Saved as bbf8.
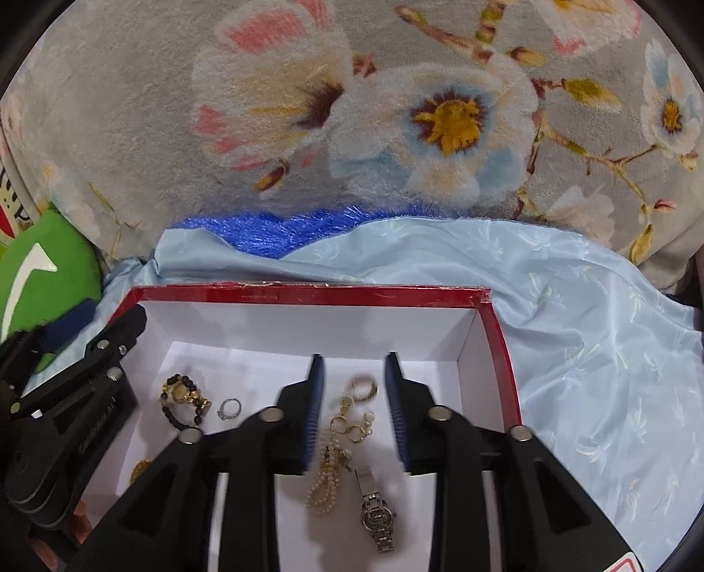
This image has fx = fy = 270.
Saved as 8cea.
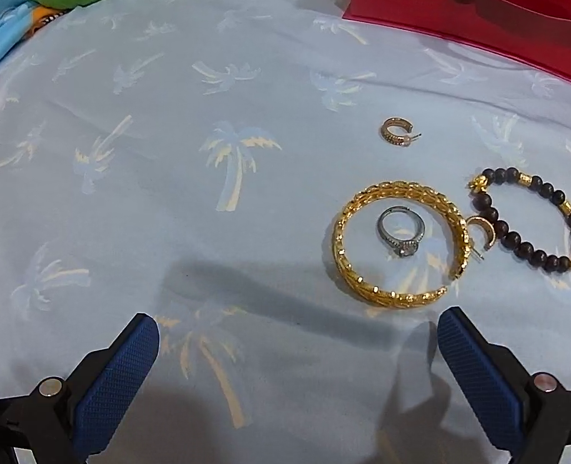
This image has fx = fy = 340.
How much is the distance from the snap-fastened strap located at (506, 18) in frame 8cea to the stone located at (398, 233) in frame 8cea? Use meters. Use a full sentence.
The snap-fastened strap located at (506, 18) in frame 8cea and the stone located at (398, 233) in frame 8cea are 0.191 metres apart.
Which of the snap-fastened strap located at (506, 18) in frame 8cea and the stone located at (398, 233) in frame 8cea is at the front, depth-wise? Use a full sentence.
Of the snap-fastened strap located at (506, 18) in frame 8cea and the stone located at (398, 233) in frame 8cea, nearest the camera position is the stone.
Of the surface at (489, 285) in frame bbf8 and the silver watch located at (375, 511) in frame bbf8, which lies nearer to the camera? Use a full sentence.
Between the surface at (489, 285) in frame bbf8 and the silver watch located at (375, 511) in frame bbf8, the lens is nearest to the silver watch located at (375, 511) in frame bbf8.
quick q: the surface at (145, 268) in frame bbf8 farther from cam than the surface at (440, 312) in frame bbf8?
yes
